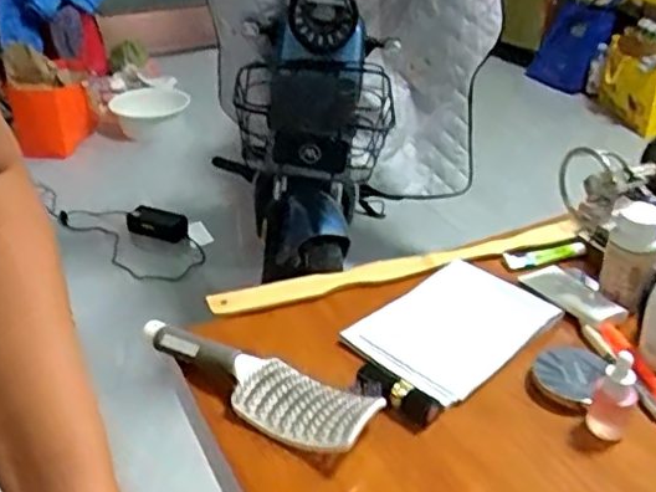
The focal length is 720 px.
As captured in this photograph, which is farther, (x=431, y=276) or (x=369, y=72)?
(x=369, y=72)

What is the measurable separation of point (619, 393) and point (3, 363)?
1.506 feet

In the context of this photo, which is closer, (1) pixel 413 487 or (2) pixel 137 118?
(1) pixel 413 487

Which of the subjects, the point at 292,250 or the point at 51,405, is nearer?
the point at 51,405

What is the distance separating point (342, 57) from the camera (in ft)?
4.966

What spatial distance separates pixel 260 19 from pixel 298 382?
3.634 feet

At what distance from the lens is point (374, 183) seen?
1.952 m

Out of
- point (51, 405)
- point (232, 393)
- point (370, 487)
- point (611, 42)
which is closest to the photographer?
point (51, 405)

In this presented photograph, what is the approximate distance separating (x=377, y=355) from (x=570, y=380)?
0.577 feet

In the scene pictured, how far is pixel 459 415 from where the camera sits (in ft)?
2.060

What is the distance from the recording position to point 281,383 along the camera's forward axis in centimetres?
63.0

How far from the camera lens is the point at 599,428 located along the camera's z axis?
0.613 metres

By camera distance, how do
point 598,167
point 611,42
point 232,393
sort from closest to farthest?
point 232,393, point 598,167, point 611,42

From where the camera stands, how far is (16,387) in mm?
406

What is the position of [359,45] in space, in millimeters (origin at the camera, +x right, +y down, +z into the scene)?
(66, -420, 1504)

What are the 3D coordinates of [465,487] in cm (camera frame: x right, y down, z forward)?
(10.8, 19.0, 56.8)

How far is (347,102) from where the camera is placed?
1.496 m

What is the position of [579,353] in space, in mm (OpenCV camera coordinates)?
(236, 101, 675)

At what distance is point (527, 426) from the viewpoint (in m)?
0.620

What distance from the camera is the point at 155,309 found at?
2008 mm

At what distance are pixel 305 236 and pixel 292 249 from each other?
41 mm

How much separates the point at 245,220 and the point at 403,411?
1744mm

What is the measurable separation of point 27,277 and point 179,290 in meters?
1.625
